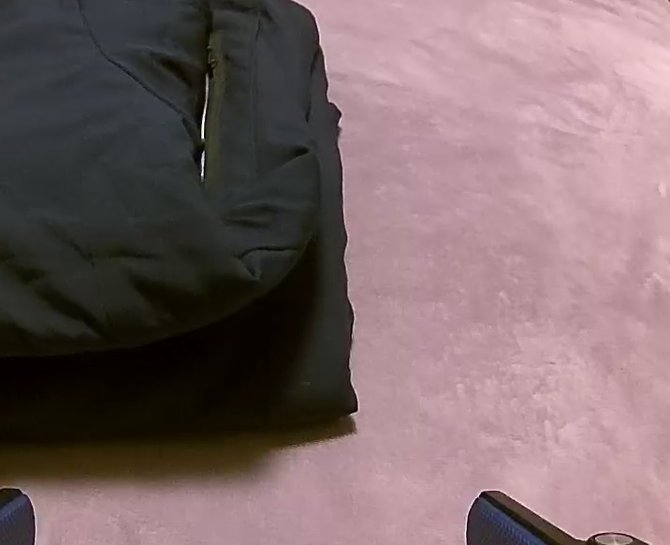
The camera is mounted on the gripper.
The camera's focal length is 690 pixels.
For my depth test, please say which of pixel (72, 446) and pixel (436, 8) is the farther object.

pixel (436, 8)

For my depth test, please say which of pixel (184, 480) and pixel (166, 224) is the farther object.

pixel (184, 480)

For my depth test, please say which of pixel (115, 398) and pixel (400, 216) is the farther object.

pixel (400, 216)

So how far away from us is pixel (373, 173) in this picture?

44.1 centimetres

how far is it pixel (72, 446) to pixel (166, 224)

12.8 centimetres

